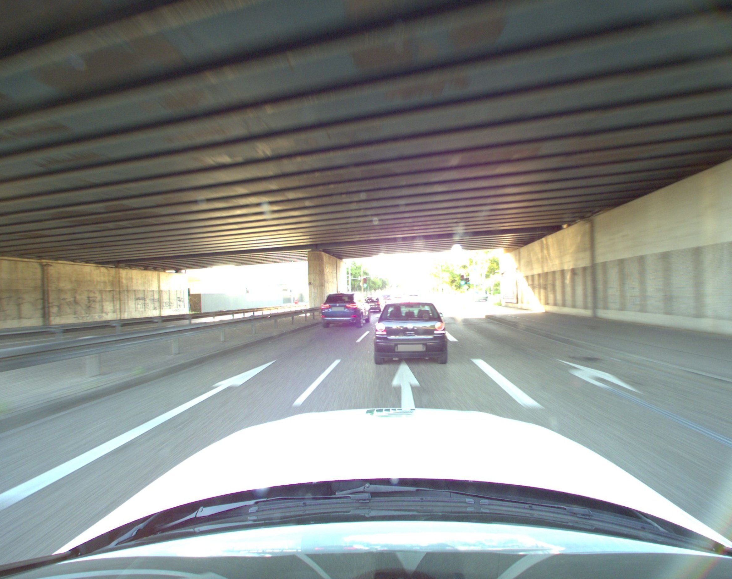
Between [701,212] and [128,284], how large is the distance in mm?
38249

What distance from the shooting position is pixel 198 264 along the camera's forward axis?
3204 centimetres

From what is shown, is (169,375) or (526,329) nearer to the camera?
(169,375)

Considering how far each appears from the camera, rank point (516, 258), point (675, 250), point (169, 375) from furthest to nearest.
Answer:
point (516, 258), point (675, 250), point (169, 375)

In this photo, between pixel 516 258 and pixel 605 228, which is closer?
pixel 605 228

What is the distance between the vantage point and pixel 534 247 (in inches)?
774

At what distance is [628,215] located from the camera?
10.8 metres

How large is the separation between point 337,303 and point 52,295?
23646 mm

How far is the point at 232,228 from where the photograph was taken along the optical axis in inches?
626

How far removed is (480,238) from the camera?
2100 centimetres

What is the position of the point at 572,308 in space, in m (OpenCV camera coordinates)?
(10.72, 0.96, 15.01)

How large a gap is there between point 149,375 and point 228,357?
6.98 feet

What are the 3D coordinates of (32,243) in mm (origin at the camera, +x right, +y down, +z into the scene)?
(-18515, -2534, 18448)

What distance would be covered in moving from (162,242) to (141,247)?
123 inches

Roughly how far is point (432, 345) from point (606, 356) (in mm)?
4422

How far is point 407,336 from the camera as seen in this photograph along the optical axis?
6.13m

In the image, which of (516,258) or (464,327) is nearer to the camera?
(464,327)

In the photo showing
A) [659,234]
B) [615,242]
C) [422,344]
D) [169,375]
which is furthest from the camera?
[615,242]

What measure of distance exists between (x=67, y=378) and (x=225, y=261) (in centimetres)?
2542

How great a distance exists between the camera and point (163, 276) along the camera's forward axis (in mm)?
33897

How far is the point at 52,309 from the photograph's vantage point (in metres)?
24.0

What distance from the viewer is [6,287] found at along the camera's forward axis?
2150 centimetres

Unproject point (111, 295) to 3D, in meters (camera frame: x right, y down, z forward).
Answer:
(-22.06, 0.55, 28.29)
